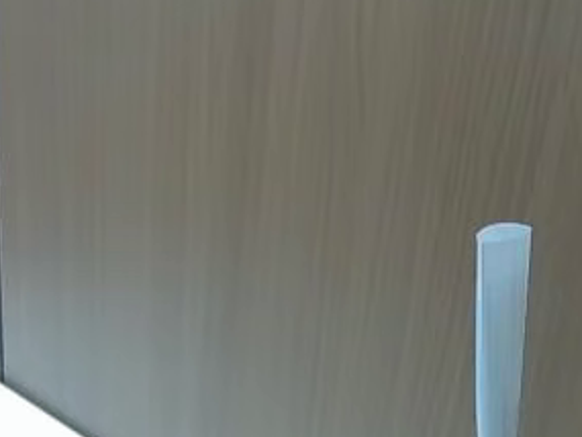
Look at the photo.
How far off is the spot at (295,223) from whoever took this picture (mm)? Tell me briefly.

Around 460 millimeters.

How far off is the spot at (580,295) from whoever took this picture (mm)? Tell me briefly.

Around 348 millimeters.

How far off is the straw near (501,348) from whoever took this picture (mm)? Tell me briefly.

Around 132 millimeters.

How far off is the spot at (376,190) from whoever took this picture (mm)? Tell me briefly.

Around 417 millimeters.

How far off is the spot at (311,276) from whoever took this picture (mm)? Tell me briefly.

Around 458 millimeters.

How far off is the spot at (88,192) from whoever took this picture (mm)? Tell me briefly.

Around 585 millimeters.

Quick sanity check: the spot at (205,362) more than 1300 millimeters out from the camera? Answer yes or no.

No

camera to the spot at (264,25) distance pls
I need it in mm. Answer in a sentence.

That's 449 millimeters.

